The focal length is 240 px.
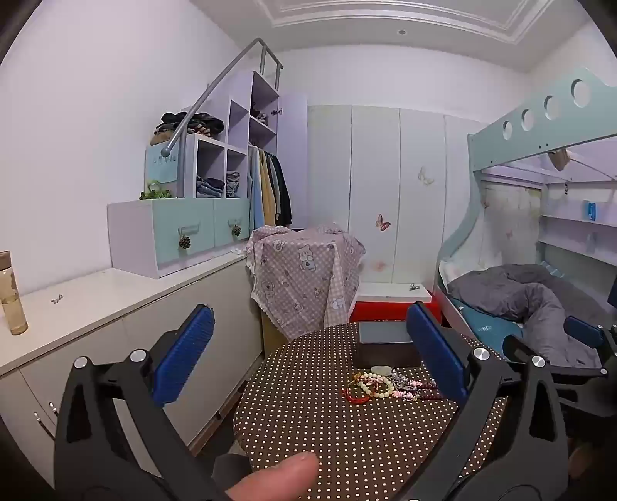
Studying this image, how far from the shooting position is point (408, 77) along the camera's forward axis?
157.7 centimetres

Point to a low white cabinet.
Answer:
(96, 305)

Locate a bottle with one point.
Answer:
(12,301)

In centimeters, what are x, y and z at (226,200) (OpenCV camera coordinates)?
(-42.9, -19.5, 117.3)

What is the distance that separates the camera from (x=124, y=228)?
765mm

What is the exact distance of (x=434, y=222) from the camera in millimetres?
1711

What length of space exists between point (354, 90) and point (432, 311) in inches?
72.39

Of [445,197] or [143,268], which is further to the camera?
[445,197]

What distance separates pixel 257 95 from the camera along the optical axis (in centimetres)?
161.5

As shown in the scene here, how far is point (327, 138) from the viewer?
1803 mm

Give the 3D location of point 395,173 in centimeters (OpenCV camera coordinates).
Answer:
(66.7, -50.6, 173.3)

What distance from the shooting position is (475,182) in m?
1.554

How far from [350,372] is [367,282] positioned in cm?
152.3

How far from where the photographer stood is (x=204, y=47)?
1166 mm

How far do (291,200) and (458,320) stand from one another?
4.844 ft

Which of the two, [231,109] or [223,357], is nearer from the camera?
[223,357]

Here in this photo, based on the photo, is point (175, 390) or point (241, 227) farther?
point (241, 227)

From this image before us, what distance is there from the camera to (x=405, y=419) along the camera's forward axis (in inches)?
10.79

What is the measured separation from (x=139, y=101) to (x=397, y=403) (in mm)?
1508
